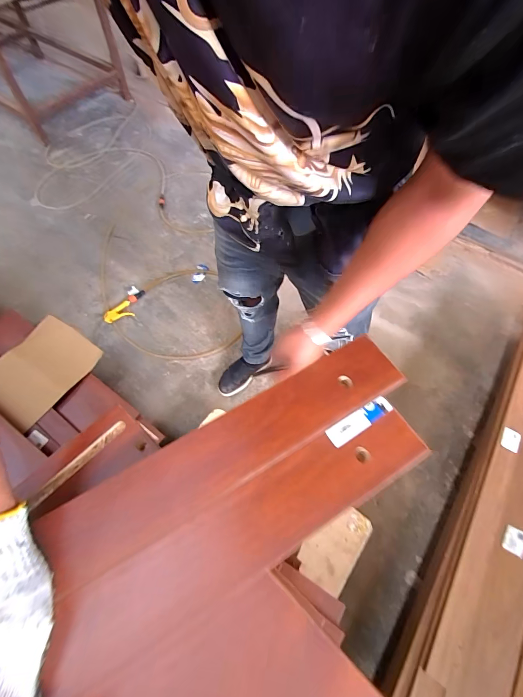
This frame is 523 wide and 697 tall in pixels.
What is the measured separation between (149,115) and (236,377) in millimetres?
1854

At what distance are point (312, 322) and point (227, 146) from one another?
26.1 centimetres

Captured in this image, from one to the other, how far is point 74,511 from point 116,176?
6.623 ft

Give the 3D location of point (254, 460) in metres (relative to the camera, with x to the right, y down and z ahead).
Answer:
(-0.006, 0.096, 0.271)

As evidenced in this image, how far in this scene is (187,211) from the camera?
163.6 cm

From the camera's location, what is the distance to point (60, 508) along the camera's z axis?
9.81 inches

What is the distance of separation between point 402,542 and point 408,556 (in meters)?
0.04

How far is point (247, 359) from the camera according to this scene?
1158mm

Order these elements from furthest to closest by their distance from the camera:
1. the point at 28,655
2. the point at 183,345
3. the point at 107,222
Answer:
1. the point at 107,222
2. the point at 183,345
3. the point at 28,655

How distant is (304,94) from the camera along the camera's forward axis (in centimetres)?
23.5

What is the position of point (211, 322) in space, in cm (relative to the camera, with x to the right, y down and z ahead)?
(-21.2, -10.8, 134.8)

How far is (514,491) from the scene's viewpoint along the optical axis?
85.4 cm

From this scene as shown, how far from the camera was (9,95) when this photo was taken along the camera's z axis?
1.69 meters

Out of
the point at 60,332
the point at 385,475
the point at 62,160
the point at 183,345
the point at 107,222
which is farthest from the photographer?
the point at 62,160

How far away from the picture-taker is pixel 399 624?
0.87m

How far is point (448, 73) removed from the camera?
0.19m

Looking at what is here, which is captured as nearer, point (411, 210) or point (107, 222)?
point (411, 210)

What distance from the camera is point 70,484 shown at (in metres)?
0.28

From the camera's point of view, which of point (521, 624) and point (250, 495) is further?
point (521, 624)

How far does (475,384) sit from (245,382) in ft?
2.89

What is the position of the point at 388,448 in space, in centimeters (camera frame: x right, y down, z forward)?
(10.9, 8.6, 27.5)

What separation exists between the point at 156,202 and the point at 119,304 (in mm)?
644
